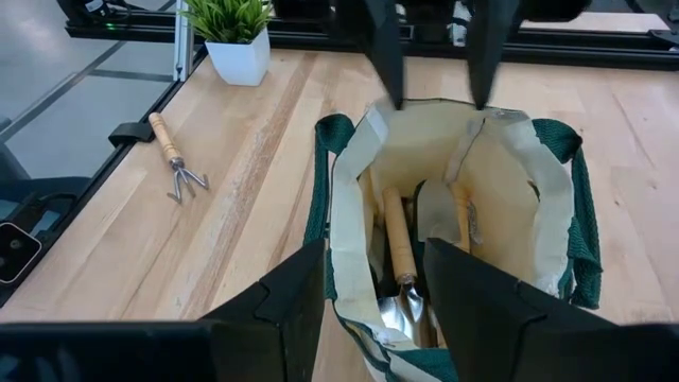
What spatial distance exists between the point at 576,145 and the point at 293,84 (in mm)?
379

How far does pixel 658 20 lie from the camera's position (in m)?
0.546

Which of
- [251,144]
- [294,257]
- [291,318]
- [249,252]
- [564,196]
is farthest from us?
[251,144]

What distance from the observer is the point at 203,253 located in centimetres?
32.8

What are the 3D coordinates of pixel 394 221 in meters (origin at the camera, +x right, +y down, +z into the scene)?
(0.046, 0.023, 0.295)

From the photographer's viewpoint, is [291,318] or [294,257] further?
[294,257]

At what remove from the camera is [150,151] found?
0.424 metres

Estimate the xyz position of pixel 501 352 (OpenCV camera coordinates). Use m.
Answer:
(0.031, 0.030, 0.065)

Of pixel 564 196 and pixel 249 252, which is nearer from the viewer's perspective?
pixel 564 196

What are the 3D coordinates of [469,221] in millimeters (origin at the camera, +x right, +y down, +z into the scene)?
(107, 23, 286)

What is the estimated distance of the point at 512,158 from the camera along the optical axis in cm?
22.4

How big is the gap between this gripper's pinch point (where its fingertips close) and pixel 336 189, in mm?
91

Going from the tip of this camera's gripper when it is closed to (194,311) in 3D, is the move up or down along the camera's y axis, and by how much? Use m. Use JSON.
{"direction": "down", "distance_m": 0.081}

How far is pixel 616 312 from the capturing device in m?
0.277

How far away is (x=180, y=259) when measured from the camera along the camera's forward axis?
32.5 centimetres

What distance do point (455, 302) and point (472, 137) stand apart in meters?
0.206

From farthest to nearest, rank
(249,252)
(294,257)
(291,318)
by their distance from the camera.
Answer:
(249,252), (294,257), (291,318)

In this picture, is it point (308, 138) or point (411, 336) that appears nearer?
point (411, 336)

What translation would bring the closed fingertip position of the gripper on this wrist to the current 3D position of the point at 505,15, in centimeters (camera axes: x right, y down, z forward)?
(6.7, -10.2, 5.2)

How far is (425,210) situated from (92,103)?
2.116 meters

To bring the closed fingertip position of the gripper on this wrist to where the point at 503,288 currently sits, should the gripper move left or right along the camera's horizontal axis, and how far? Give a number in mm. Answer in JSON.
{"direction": "right", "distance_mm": 23}

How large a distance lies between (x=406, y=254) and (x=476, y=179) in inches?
3.31

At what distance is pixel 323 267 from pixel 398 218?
21.3cm

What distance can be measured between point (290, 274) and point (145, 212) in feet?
1.127

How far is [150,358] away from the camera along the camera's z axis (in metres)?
0.036

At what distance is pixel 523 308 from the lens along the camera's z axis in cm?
6.3

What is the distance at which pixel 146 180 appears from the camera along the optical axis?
0.391m
